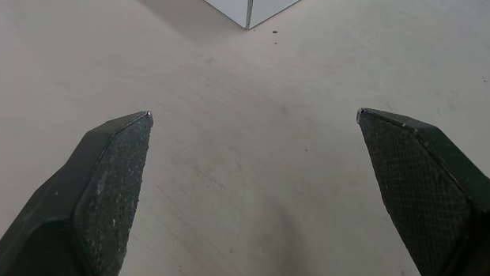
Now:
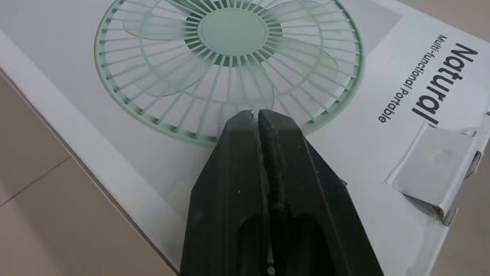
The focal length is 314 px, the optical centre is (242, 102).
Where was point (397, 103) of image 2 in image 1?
out of view
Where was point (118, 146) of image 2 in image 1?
out of view
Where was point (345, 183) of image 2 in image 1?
out of view
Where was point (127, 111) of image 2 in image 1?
out of view
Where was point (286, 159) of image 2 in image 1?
on the gripper
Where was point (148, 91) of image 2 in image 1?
out of view
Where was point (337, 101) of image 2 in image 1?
out of view
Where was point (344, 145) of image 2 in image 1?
out of view
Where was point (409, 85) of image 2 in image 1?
out of view
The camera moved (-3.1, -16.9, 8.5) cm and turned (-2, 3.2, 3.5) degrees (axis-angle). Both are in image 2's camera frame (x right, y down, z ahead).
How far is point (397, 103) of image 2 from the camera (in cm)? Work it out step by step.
Match in image 1: out of view, so can't triangulate
Depth: about 11.2 cm
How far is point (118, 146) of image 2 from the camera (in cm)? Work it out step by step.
Match in image 1: out of view, so can't triangulate
Depth: about 9.5 cm
